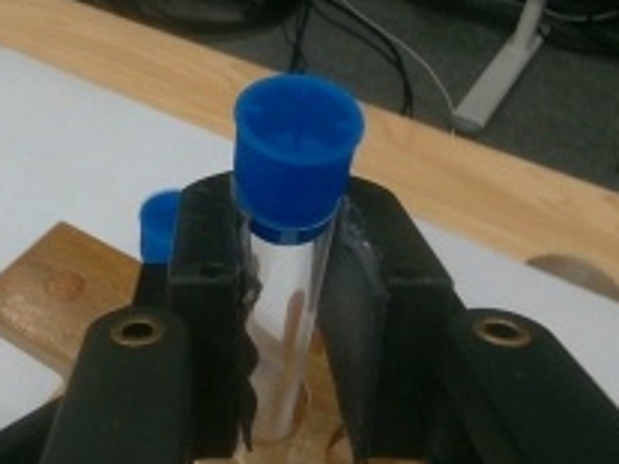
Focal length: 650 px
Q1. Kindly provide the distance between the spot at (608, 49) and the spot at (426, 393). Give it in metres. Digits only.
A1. 1.821

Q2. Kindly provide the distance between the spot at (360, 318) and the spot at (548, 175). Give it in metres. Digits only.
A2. 0.326

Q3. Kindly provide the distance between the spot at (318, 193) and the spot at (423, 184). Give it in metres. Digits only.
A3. 0.299

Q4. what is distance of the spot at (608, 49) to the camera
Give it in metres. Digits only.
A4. 1.689

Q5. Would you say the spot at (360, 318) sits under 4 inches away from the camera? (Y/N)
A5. Y.

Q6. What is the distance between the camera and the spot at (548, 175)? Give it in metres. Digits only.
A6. 0.380

